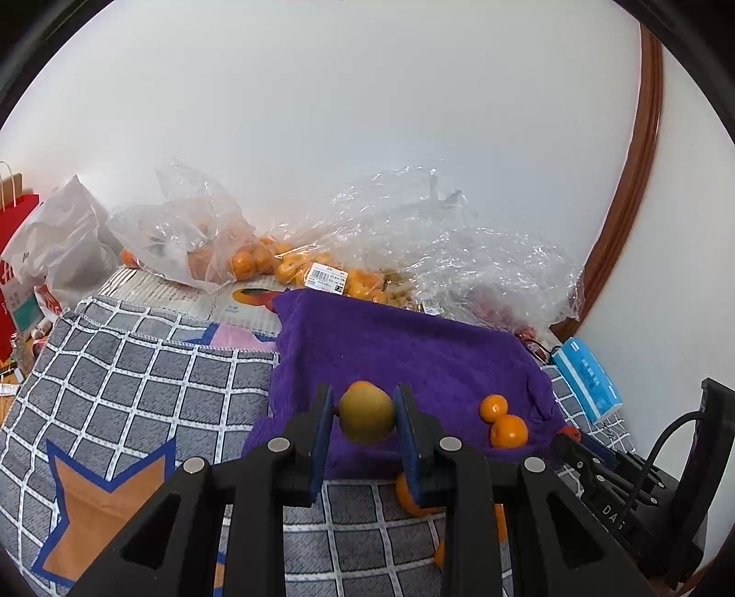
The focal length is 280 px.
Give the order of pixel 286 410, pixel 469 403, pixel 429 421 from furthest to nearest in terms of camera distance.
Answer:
pixel 469 403 > pixel 286 410 > pixel 429 421

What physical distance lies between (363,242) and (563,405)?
402 millimetres

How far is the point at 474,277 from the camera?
0.390 metres

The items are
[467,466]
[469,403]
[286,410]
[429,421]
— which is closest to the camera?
[467,466]

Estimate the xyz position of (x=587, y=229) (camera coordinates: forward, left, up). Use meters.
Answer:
(0.506, -0.553, 0.220)

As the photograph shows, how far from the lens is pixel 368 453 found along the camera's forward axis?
0.186m

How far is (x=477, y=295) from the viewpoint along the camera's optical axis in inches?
15.53

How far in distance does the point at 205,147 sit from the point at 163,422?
39.9cm

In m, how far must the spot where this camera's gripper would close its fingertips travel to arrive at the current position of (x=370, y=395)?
0.022

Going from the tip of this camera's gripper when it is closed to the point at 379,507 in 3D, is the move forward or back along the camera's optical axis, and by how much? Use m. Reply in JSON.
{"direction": "forward", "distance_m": 0.053}

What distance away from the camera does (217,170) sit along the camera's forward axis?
0.362m

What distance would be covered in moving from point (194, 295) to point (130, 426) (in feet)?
0.626

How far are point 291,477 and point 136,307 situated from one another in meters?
0.304

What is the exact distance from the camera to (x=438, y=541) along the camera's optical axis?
166mm

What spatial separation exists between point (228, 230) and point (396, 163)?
0.910 feet

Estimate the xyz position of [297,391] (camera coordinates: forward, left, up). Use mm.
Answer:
(219, 53, -58)

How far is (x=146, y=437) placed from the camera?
0.520 ft

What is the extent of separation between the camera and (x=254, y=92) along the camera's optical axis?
29.9cm

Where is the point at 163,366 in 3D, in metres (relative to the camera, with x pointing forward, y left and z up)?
(0.216, 0.188, -0.044)

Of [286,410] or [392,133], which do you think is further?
[392,133]

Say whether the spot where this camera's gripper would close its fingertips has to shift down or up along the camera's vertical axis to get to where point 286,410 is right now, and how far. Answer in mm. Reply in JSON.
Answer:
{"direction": "down", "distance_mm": 31}

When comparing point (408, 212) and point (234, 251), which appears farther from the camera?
point (408, 212)

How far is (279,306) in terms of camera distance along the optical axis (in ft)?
1.055

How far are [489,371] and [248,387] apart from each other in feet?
1.019

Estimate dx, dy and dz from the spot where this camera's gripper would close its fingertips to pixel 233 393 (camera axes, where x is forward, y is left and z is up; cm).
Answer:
(9.3, 11.3, -3.1)

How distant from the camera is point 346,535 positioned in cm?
15.6

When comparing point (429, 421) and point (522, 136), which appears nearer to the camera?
point (429, 421)
